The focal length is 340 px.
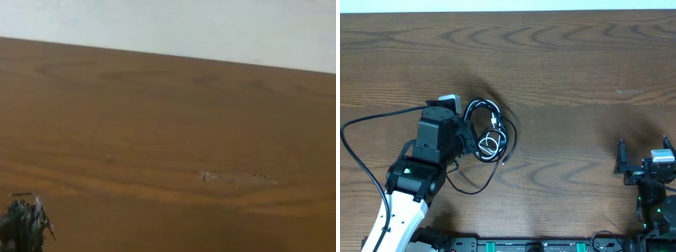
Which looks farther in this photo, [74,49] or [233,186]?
[74,49]

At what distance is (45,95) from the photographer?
479mm

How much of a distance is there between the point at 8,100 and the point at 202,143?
0.846 feet

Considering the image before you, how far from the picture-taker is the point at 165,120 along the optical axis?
44.3cm

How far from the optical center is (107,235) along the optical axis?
29.7cm

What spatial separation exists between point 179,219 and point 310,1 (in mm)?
430

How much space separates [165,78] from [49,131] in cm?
20.2

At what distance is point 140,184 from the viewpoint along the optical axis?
347 millimetres

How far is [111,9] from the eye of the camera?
0.58 metres

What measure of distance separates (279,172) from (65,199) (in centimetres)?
22.1

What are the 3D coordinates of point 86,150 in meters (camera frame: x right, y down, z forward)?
(-0.089, 0.026, 0.388)

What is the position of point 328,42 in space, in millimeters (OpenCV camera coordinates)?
(281, -146, 568)

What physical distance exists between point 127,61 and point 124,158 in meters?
0.25

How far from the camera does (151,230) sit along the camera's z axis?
30.2 centimetres

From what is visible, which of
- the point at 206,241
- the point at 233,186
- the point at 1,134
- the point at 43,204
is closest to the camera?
the point at 206,241

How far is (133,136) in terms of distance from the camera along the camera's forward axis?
16.21 inches

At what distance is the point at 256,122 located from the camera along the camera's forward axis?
1.475 feet

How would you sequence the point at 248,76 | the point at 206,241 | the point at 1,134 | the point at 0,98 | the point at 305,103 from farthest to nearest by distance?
the point at 248,76 > the point at 305,103 > the point at 0,98 > the point at 1,134 > the point at 206,241

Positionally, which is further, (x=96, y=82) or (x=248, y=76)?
(x=248, y=76)

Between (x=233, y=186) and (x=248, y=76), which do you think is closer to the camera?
(x=233, y=186)

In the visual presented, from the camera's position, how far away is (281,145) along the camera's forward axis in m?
0.41

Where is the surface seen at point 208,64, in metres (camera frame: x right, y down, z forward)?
(0.071, -0.107, 0.591)

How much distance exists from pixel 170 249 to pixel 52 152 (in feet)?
0.57
